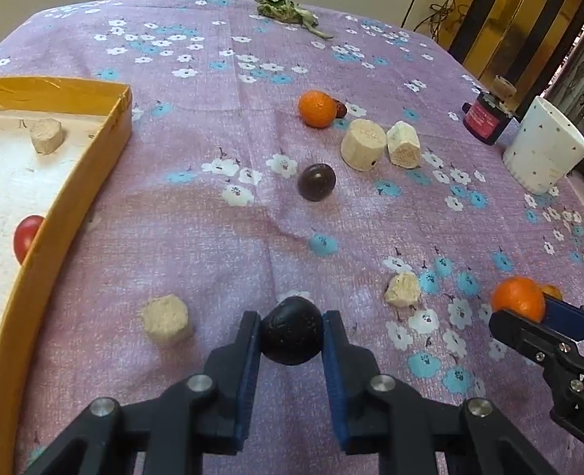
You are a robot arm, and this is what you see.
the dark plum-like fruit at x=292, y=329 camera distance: 11.7 cm
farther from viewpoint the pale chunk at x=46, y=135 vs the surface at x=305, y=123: the surface at x=305, y=123
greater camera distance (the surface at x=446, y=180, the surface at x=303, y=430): the surface at x=446, y=180
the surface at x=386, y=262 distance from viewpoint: 21.7 cm
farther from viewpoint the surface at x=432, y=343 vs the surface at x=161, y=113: the surface at x=161, y=113
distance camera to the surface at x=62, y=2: 73.7 cm
